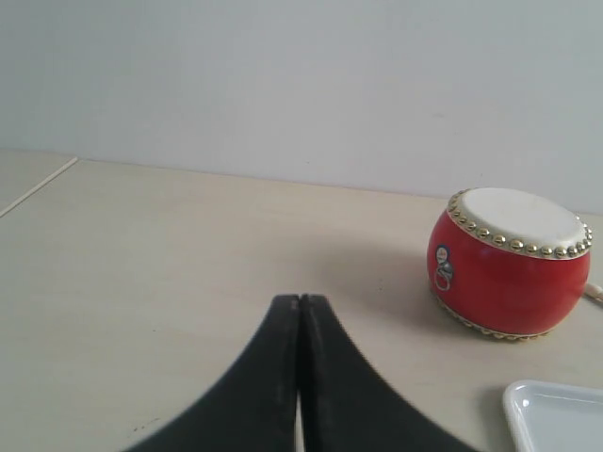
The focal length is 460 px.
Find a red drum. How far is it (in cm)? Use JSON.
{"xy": [510, 258], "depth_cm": 39.0}
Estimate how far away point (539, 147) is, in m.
0.67
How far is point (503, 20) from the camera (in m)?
0.59
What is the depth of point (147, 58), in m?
0.65
